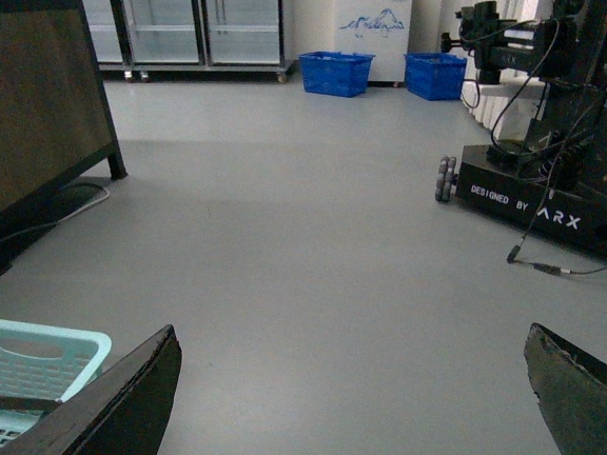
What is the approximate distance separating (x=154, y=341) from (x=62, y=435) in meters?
0.027

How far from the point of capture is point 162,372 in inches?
3.48

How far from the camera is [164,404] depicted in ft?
0.294

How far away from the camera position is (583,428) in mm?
79

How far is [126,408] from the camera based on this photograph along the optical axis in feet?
0.247

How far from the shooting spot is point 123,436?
0.075 m

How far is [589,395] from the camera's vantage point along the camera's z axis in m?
0.077

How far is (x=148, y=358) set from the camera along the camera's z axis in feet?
0.274

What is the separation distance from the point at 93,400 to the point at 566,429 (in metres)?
0.091

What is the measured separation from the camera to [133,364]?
0.268 ft

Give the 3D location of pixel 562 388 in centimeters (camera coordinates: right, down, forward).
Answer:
(5.3, 3.3, 8.3)

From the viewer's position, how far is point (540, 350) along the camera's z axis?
91mm

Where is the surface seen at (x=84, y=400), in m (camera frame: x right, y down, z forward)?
(-0.038, 0.030, 0.072)

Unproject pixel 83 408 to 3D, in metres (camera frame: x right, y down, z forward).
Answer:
(-0.037, 0.031, 0.070)
